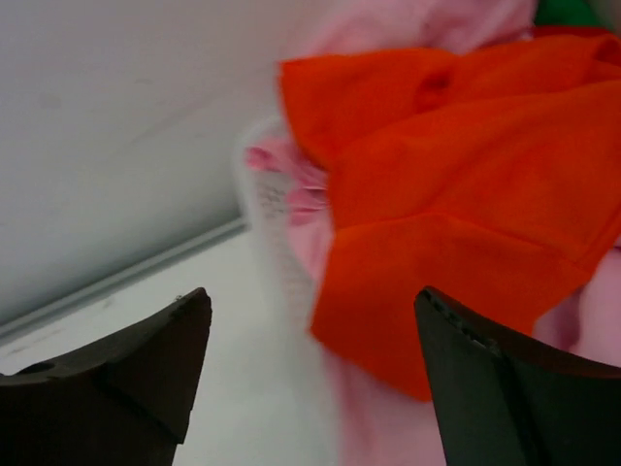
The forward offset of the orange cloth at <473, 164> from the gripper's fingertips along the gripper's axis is 0.122 metres.
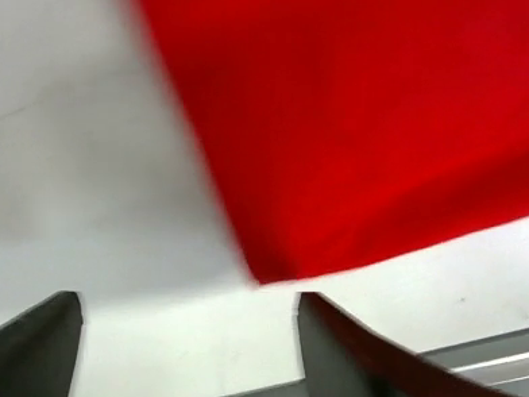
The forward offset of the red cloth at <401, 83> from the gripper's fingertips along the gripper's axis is 0.027 metres.
